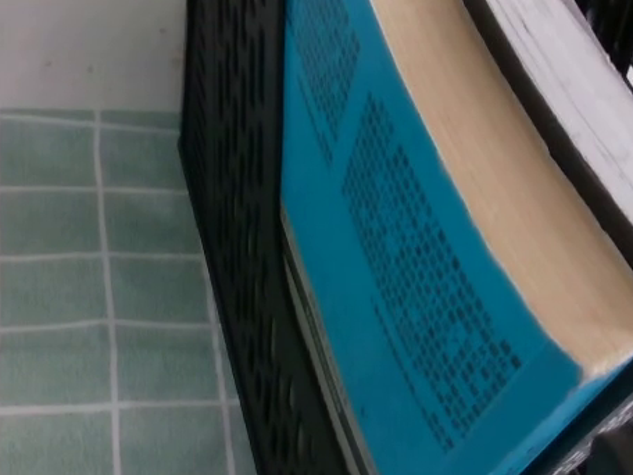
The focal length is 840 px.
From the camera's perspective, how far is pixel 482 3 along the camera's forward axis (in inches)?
7.33

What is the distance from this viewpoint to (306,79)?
254 millimetres

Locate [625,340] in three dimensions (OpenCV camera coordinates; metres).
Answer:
(0.055, 0.018, 0.149)

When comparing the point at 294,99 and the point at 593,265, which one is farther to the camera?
the point at 294,99

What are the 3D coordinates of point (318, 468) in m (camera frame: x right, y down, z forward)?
(0.001, 0.084, 0.301)

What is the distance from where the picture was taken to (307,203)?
27.3 centimetres

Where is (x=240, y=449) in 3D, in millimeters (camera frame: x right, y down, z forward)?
(-35, 99, 393)

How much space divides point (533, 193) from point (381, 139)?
0.164ft

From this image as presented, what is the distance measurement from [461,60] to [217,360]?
0.26m

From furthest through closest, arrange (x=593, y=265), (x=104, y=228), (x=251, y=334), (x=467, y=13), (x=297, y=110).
(x=104, y=228), (x=251, y=334), (x=297, y=110), (x=467, y=13), (x=593, y=265)

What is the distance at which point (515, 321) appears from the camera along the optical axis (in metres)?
0.16

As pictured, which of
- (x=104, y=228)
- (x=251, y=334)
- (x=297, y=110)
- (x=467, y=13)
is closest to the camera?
(x=467, y=13)

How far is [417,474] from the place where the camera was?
22.4cm

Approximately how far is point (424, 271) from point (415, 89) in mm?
42

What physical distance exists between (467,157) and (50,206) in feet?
1.06

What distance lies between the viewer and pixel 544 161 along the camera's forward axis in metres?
0.17

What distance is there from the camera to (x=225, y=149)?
1.207 ft

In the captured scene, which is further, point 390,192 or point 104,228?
point 104,228

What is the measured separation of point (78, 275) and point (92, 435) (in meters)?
0.09

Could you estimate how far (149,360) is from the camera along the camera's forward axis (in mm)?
410

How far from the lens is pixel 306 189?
272mm

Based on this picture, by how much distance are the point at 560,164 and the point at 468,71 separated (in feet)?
0.11
